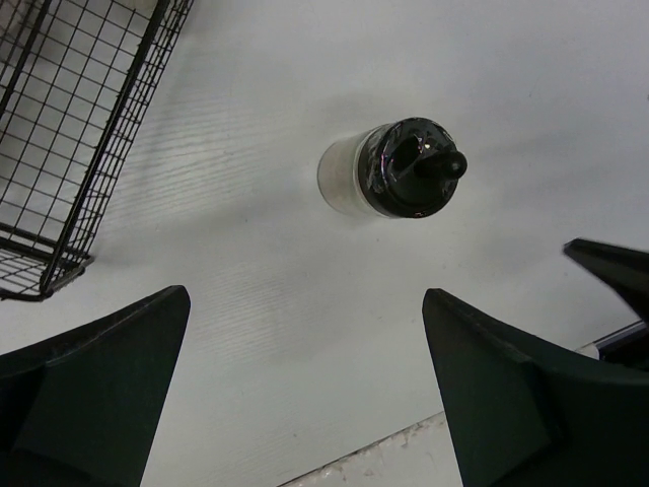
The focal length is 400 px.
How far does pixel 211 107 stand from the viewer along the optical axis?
0.303 meters

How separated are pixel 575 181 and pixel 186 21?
15.97 inches

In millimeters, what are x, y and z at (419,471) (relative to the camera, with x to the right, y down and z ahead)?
(102, 228, 404)

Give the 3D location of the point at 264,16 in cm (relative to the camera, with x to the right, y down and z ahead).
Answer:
(-4.4, -18.2, 30.7)

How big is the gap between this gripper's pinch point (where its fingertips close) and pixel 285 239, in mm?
187

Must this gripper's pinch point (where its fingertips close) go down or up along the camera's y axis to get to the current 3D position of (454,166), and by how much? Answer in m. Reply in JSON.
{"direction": "up", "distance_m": 0.064}

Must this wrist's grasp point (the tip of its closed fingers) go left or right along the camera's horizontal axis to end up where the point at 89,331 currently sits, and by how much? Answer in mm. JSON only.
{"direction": "left", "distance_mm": 52}

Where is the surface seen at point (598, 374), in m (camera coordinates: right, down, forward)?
(0.047, 0.021, 0.067)

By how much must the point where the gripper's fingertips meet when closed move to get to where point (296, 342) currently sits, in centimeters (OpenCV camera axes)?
(-1.5, 6.4, 19.7)

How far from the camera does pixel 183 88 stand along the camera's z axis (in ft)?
0.971

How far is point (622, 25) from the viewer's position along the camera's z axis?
1.355ft

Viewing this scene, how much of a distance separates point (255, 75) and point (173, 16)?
6.9cm

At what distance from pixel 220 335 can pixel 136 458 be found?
219mm

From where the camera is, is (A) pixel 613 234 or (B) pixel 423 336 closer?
(B) pixel 423 336

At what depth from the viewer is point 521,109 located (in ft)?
1.274

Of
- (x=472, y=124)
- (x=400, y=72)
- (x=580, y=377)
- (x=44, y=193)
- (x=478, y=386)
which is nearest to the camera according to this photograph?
(x=580, y=377)

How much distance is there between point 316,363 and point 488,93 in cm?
30.0

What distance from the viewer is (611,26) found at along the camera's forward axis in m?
0.410

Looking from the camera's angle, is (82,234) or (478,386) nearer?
(478,386)

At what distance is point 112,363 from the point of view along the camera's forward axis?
3.80 inches

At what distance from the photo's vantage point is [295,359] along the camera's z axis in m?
0.348

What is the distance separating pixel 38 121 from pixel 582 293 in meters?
0.538

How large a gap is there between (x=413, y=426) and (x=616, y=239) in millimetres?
314

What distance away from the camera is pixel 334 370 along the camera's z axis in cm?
36.1

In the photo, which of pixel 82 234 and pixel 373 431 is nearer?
pixel 82 234

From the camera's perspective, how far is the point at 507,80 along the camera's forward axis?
0.379m

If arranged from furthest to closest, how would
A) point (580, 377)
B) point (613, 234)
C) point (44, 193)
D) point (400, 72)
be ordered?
point (613, 234), point (400, 72), point (44, 193), point (580, 377)
